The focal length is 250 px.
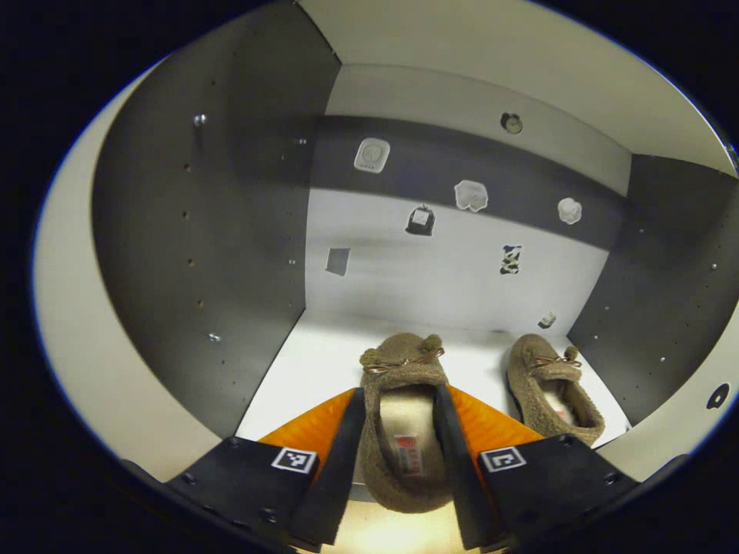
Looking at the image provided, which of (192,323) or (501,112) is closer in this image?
(192,323)

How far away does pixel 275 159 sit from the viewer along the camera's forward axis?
207 mm

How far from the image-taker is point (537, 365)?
22.2 cm

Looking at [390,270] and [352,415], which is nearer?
[352,415]

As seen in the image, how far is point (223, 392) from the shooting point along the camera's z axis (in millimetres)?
170

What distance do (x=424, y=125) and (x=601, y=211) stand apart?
369 mm

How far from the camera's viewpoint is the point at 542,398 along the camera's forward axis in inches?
6.97

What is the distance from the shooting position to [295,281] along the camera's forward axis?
0.357 metres

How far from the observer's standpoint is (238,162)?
153mm

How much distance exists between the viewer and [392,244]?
36.0cm

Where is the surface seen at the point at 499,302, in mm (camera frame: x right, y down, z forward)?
(229, 51, 392)

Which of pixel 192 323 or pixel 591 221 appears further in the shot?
pixel 591 221

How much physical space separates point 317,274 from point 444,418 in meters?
0.327

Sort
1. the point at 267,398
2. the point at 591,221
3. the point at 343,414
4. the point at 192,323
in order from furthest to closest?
the point at 591,221 → the point at 267,398 → the point at 192,323 → the point at 343,414

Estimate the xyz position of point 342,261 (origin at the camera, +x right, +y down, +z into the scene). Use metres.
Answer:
(-0.043, -0.026, 0.379)

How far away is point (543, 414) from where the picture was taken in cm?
15.4

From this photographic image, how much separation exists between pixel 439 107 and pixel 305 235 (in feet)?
0.964

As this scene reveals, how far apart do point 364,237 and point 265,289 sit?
16.9cm

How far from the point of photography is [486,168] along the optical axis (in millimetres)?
294

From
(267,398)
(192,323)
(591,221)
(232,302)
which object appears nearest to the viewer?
(192,323)

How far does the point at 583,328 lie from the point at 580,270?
5.53 inches

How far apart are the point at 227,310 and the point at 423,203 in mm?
286

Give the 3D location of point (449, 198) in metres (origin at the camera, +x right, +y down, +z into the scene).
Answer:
(0.111, -0.128, 0.322)
